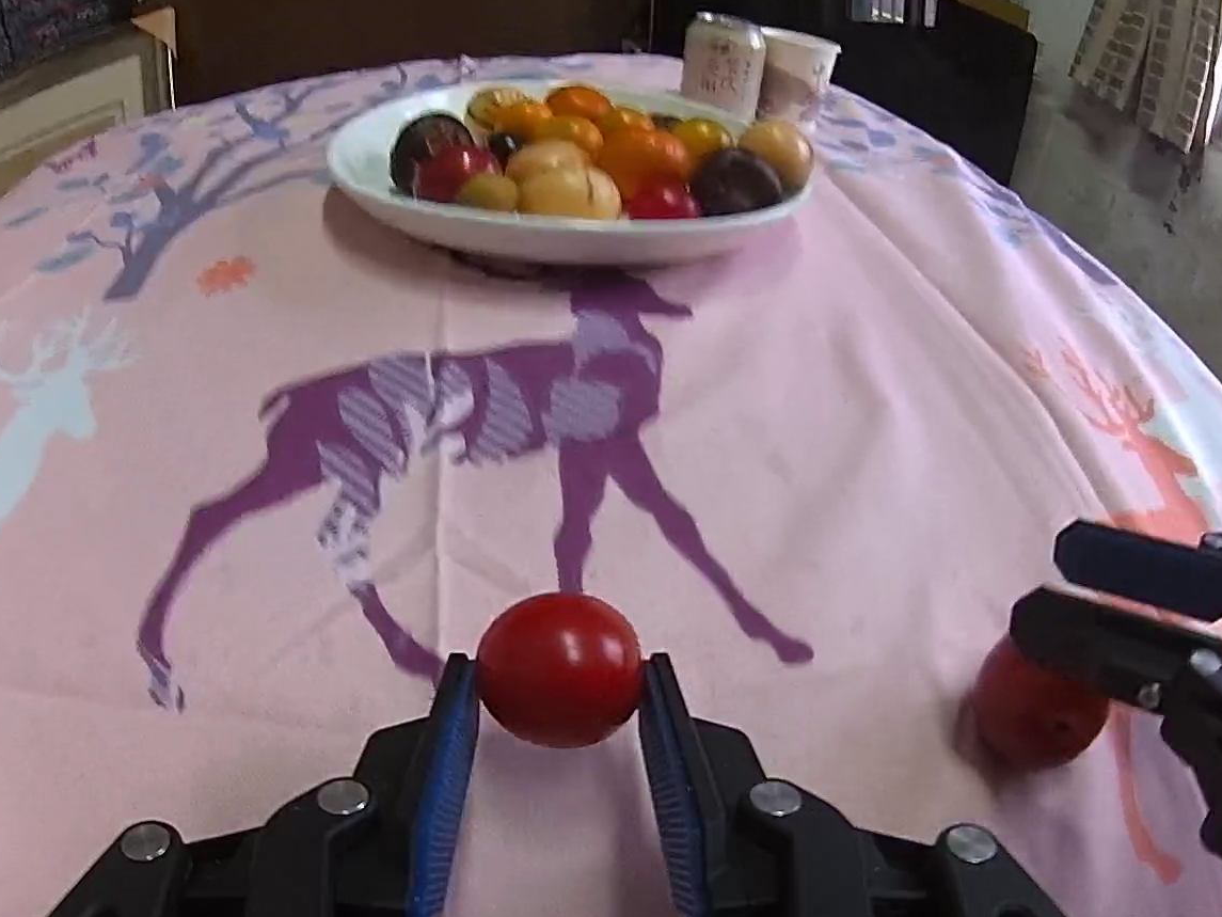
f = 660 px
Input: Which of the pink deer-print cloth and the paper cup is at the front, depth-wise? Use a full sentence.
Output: Of the two, the pink deer-print cloth and the paper cup, the one nearest the camera is the pink deer-print cloth.
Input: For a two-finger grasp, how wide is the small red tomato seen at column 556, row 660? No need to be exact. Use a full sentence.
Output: Width-wise, the small red tomato seen at column 556, row 660 comes in at 3 cm.
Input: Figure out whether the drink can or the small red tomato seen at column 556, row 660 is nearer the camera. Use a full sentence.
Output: Looking at the small red tomato seen at column 556, row 660 and the drink can, what sits nearer the lens is the small red tomato.
